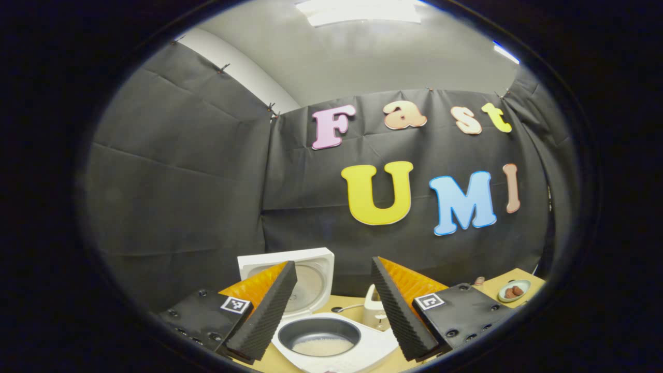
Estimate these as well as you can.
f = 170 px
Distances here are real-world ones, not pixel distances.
distance from the spot at (320,120) to the spot at (392,88) is roughly 211.4 centimeters
The picture puts the spot at (320,120) at a depth of 106.3 centimeters.
Between the spot at (437,174) and the spot at (248,102), the one more in the foreground is the spot at (437,174).
The estimated depth of the spot at (264,307) from the camera is 6.7 centimeters.
In this image, the depth of the spot at (464,201) is roughly 60.7 centimeters.
The range from the camera to the spot at (392,88) is 219.7 centimeters.
The depth of the spot at (471,155) is 63.7 centimeters.
